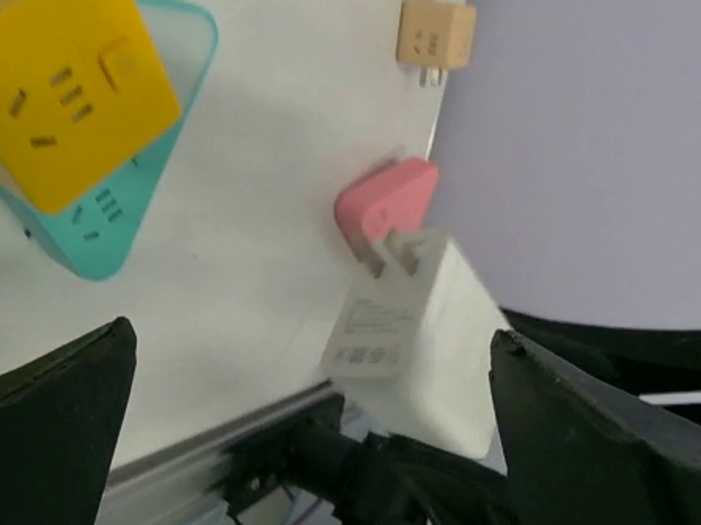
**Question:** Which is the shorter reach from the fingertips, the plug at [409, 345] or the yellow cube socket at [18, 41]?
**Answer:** Closer one's the plug.

